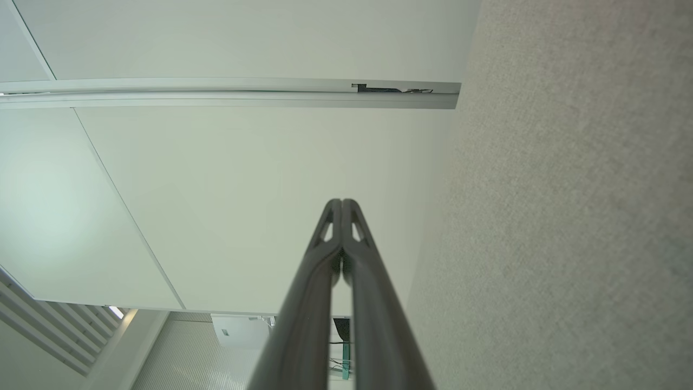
Find the distance between the point at <46, 118> and the camera.
Answer:
That's 0.677 meters.
Along the viewing direction, how far away is the point at <477, 364>?
Answer:
Depth: 0.259 meters.
Range to the point at <458, 144>?
Answer:
Close to 0.340 meters.
How much further away from here is the point at <110, 272> than the point at <182, 24>?
Answer:
Roughly 0.496 meters.
Quick sanity check: the point at <638, 249> more than 0.25 meters out from the camera? Answer yes or no.
Answer:
No
Camera-to-point at <124, 180> range?
Answer:
It's roughly 0.800 meters from the lens.
